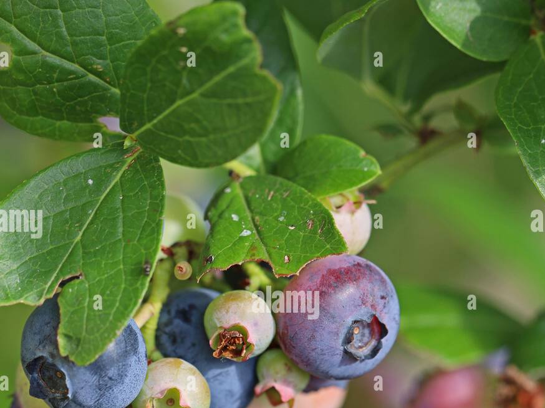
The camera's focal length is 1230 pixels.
### How far back from the lens is the green leaf @ [77, 245]?
Roughly 129 millimetres

### How far into the scene is the stem @ [156, 304], counting from the camera?
Roughly 136 millimetres

### From the camera, how far is the cluster of blueberries @ [195, 387]?
Roughly 132 millimetres

